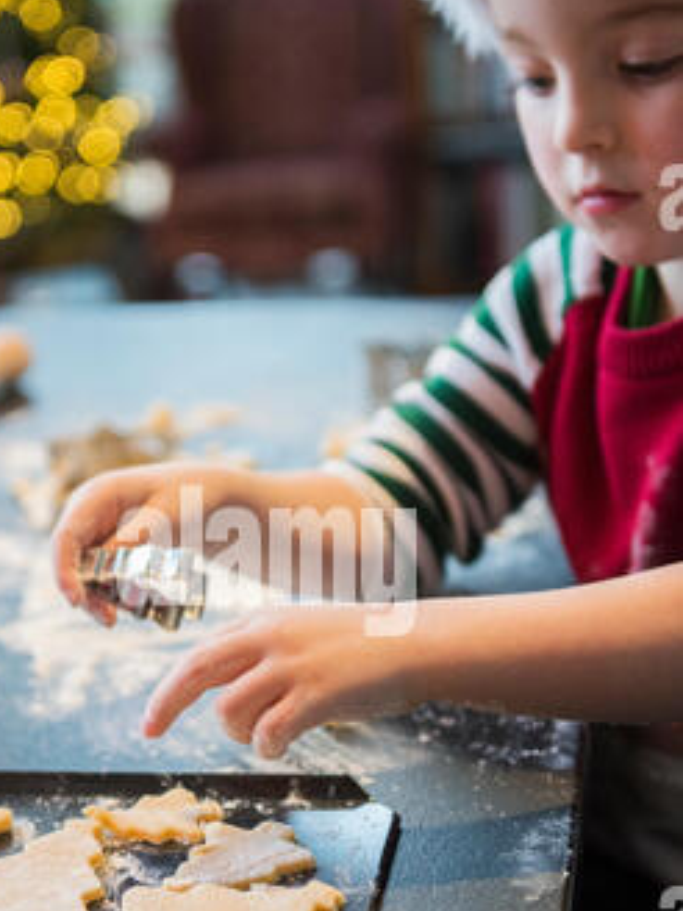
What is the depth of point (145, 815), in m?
0.662
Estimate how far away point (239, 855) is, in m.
0.622
